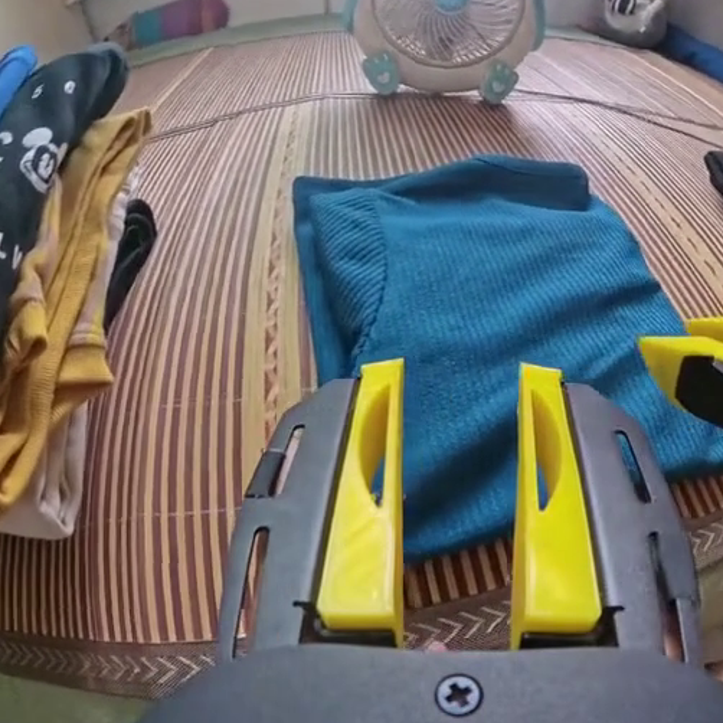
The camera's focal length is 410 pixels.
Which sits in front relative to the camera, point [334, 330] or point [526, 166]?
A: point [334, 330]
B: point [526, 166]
A
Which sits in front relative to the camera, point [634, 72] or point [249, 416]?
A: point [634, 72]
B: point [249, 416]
B
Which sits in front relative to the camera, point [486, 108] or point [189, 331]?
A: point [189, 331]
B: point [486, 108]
A
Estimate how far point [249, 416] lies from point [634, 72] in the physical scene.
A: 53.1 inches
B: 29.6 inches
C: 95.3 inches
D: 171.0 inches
A
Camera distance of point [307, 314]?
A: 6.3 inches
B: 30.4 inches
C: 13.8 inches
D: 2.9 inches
C
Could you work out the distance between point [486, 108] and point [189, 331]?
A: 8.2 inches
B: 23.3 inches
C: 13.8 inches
B
